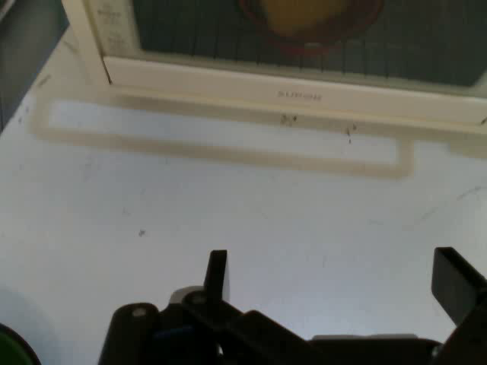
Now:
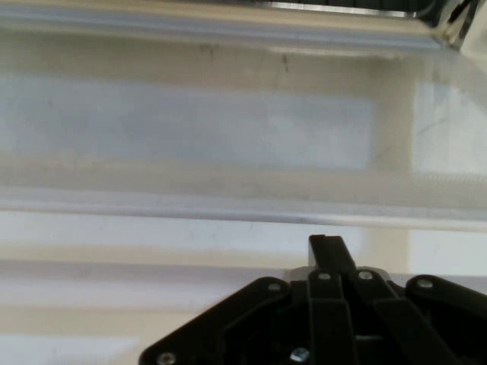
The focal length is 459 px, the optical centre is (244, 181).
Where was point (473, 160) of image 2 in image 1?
out of view
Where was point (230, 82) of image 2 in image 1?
[306, 152]
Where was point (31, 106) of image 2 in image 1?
[153, 168]
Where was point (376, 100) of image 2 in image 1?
[425, 171]
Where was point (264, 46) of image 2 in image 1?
[332, 125]
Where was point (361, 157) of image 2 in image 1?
[414, 216]
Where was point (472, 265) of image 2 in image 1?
out of view
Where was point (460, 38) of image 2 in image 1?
out of view
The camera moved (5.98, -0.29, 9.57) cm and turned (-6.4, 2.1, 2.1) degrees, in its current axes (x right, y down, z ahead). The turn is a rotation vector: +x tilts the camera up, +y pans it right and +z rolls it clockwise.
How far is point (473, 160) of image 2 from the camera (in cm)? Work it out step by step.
Match in image 1: out of view, so can't triangulate
Depth by eye ≈ 40.7 cm
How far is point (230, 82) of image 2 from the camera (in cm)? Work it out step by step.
Match in image 1: (306, 152)
Lens distortion: small
With the camera's turn undone = (306, 152) rotated by (6.4, -2.1, -2.1) degrees = (288, 98)
Disparity in x = 288 − 230 = 58 px
Pixels from centre = 288 − 244 = 44 px
Depth = (focal length × move right − pixels from centre × move ahead) ÷ disparity = (459 × 5.98 − 44 × 9.57) ÷ 58 = (2744.82 − 421.08) ÷ 58 = 2323.74 ÷ 58 = 40.1 cm
